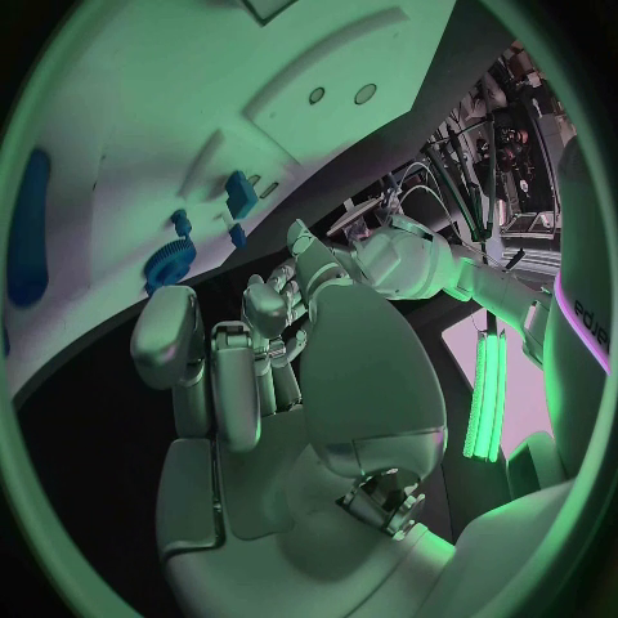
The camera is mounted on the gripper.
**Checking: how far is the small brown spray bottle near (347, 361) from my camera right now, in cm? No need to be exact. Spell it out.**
not visible

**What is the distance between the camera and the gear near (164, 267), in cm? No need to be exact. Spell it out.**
fourteen centimetres

